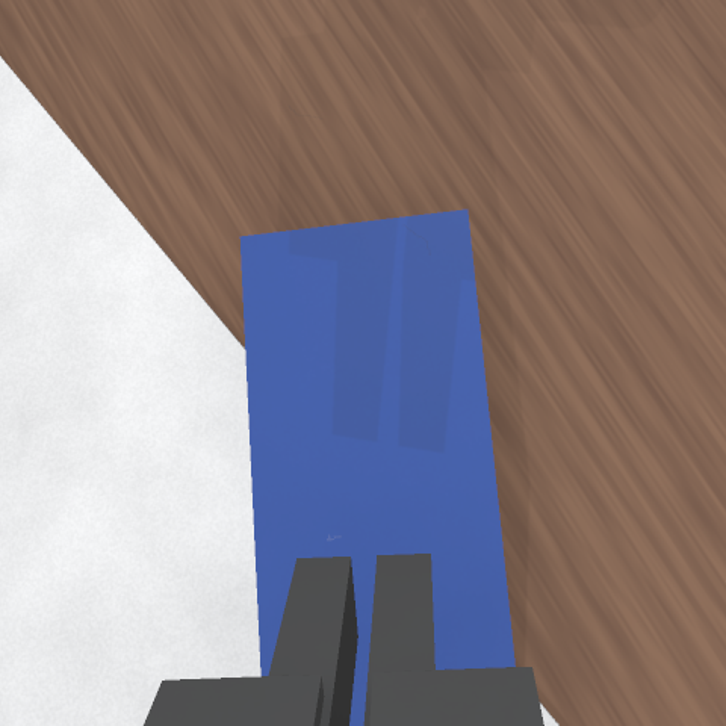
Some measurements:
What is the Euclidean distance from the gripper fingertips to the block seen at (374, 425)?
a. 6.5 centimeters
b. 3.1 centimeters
b

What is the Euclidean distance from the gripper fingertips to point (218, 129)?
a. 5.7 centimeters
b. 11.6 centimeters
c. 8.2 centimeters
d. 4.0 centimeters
b

